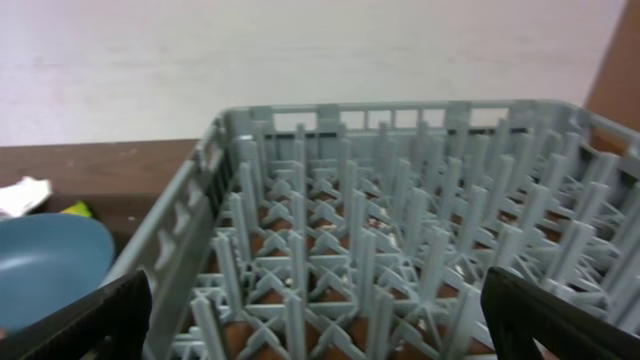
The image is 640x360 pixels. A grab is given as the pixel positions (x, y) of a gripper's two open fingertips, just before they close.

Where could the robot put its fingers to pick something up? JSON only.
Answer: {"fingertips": [[418, 248], [450, 276]]}

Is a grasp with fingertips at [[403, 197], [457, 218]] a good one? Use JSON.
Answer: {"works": false, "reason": "finger_hits_object"}

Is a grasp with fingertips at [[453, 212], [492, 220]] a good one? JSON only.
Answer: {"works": true}

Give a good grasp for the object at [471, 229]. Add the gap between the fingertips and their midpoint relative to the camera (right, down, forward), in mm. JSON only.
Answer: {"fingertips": [[442, 206], [505, 227]], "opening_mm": 55, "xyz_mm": [142, 35, 294]}

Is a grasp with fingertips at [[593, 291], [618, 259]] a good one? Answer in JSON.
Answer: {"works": false, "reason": "misses"}

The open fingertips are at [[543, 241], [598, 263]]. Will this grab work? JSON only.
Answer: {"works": true}

